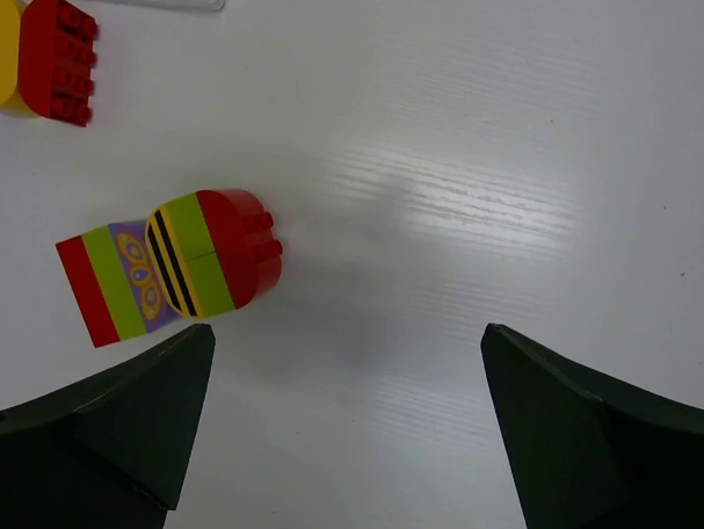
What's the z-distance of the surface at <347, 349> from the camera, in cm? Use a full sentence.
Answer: From where the picture was taken, the surface at <347, 349> is about 28.1 cm away.
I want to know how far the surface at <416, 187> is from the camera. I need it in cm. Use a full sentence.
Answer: The camera sees the surface at <416, 187> at a depth of 26.5 cm.
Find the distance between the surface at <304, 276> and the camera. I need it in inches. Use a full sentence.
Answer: The surface at <304, 276> lies at roughly 10.9 in from the camera.
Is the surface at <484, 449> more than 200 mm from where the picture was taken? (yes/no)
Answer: Yes.
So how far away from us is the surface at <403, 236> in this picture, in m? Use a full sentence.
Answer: In camera coordinates, the surface at <403, 236> has a depth of 0.269 m.
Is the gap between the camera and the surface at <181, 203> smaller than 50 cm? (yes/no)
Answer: Yes.
